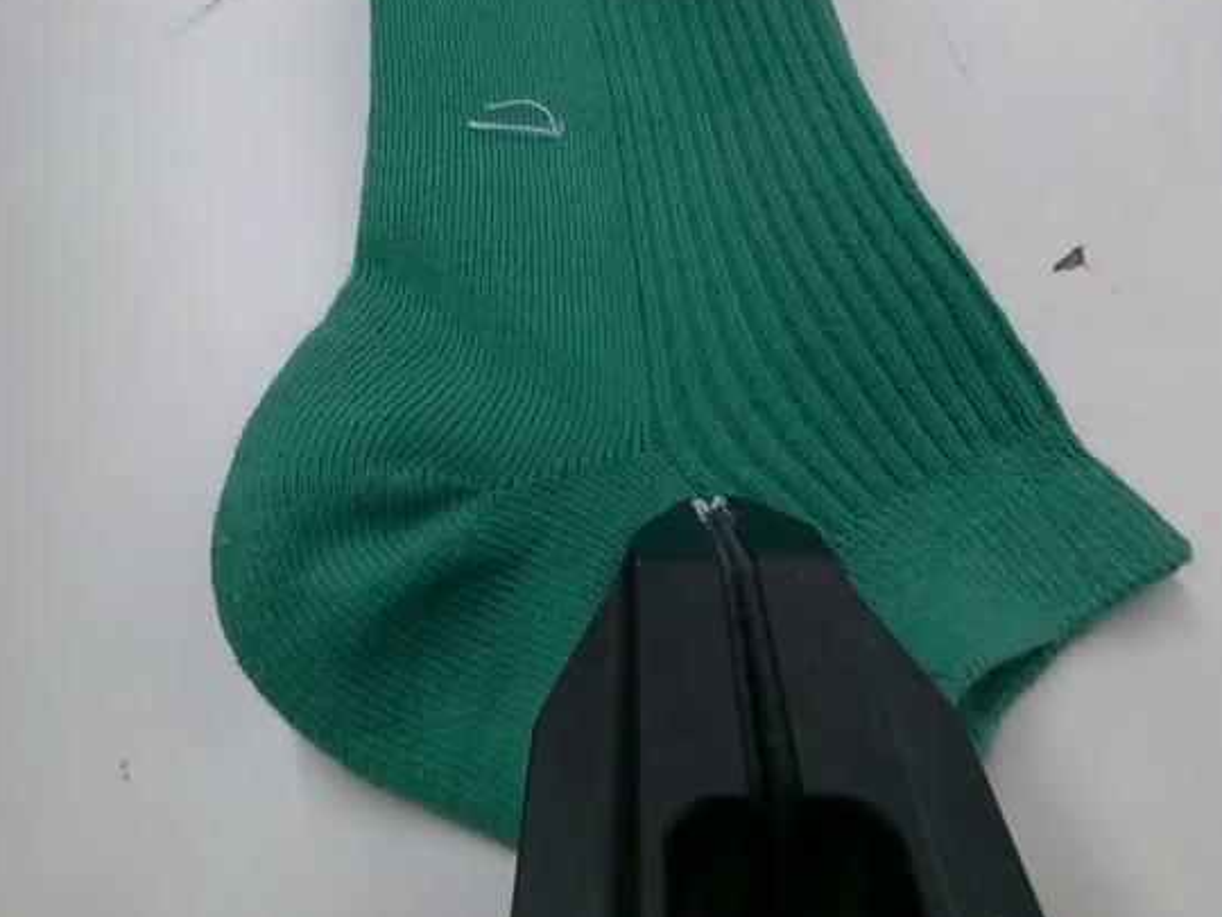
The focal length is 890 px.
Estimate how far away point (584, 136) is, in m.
0.129
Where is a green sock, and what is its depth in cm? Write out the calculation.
Pixel: (689, 286)
Edges: (219, 606), (909, 176)
Size in the image = √((909 − 219)² + (606 − 176)²) = 813 px
Actual size ≈ 9.8 cm
Depth = focal length × actual size / size in the image = 890 × 9.8 / 813 = 10.7 cm
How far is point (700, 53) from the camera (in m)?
0.136
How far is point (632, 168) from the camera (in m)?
0.126
